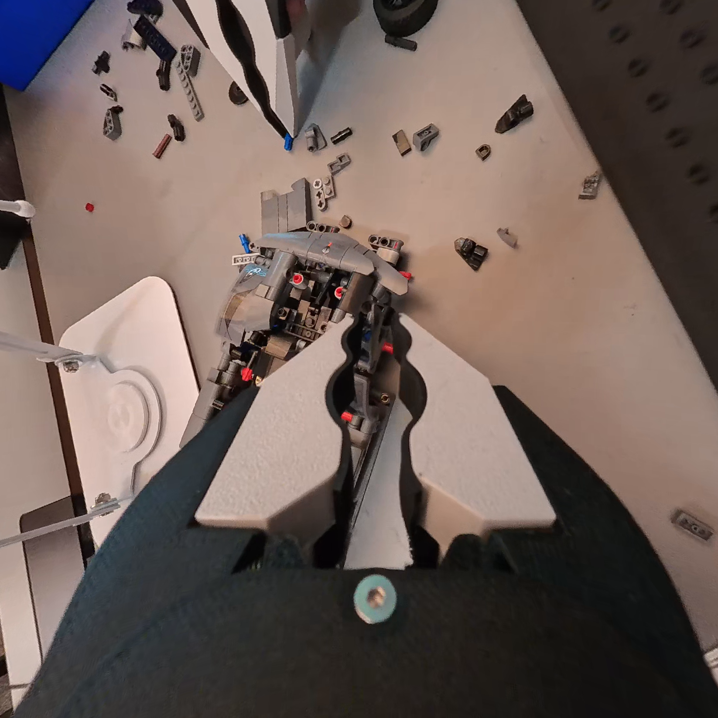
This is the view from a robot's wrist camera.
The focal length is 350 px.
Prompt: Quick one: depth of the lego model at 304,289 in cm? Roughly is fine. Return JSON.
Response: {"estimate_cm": 22}

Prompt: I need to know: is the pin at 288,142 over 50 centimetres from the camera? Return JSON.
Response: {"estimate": false}

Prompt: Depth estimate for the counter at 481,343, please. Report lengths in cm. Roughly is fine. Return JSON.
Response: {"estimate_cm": 22}

